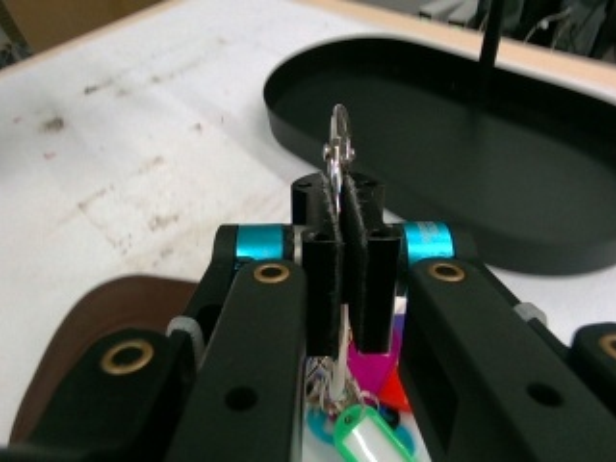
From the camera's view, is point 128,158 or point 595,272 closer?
point 595,272

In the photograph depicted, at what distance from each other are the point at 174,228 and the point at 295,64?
191 millimetres

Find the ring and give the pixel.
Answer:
(339, 135)

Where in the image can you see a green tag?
(359, 434)

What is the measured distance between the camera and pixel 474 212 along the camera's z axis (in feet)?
0.873

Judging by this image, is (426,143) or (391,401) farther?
(426,143)

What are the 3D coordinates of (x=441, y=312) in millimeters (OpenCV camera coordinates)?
(20, 12, 62)

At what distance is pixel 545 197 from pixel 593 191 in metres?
0.030

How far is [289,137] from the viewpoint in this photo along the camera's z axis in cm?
31.4

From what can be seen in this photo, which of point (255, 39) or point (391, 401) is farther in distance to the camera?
point (255, 39)

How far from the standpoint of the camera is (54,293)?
0.261 m

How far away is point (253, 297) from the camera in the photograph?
0.066m

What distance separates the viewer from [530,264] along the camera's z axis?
0.224m

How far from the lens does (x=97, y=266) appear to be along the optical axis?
0.895ft

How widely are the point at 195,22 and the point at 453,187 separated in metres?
0.428

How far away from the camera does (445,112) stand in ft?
1.116

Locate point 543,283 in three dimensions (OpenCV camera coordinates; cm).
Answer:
(12.7, 2.9, 22.8)

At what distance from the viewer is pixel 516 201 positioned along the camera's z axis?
0.269 m

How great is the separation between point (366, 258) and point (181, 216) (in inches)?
9.23
